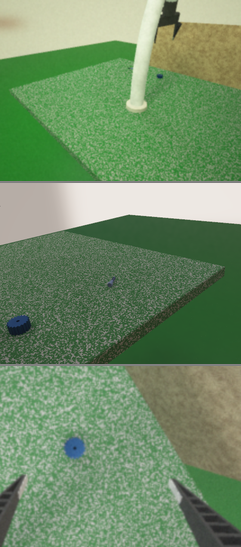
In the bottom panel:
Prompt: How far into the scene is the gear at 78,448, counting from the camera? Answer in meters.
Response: about 0.344 meters

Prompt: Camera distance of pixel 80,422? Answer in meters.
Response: about 0.355 meters

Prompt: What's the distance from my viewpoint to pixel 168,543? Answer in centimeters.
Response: about 45.4 centimeters

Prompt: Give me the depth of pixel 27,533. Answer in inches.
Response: about 14.0 inches

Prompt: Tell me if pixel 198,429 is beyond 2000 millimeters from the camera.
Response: nope

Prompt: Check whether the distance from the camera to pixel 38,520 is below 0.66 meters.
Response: yep

